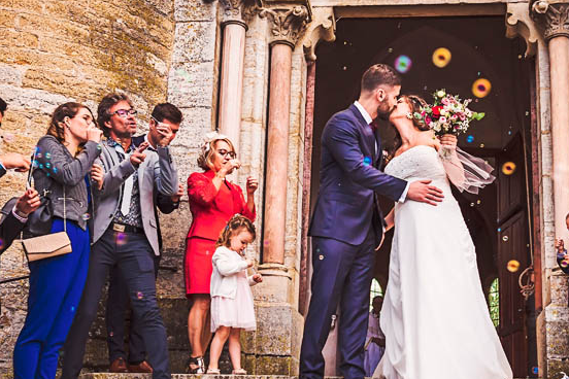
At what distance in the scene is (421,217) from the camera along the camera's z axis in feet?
14.1

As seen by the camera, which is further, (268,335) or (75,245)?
(268,335)

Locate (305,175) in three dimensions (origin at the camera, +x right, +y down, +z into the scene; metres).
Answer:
(0.22, -0.14, 7.85)

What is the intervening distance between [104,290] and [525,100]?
557cm

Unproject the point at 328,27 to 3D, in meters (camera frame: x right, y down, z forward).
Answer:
(0.45, -1.62, 7.93)

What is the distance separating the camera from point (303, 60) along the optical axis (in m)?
7.82

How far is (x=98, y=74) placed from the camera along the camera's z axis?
6801mm

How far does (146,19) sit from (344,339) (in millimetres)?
4153

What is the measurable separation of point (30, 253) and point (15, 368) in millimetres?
609

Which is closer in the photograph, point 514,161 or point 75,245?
point 75,245

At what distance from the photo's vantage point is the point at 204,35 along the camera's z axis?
7.49 metres

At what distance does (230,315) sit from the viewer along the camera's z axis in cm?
539

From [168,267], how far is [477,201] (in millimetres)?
10067

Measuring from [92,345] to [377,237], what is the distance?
2.80 metres

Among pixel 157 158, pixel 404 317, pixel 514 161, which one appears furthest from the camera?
pixel 514 161

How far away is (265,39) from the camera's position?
24.6 feet

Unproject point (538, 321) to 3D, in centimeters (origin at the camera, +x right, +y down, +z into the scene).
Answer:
(222, 115, 652)

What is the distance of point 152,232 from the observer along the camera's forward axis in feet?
16.7

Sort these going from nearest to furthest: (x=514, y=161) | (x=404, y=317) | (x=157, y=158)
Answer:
(x=404, y=317) < (x=157, y=158) < (x=514, y=161)

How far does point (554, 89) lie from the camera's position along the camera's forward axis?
23.1ft

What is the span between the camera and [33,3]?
263 inches

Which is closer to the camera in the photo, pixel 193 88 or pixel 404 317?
pixel 404 317

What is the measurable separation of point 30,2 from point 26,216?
10.3 ft
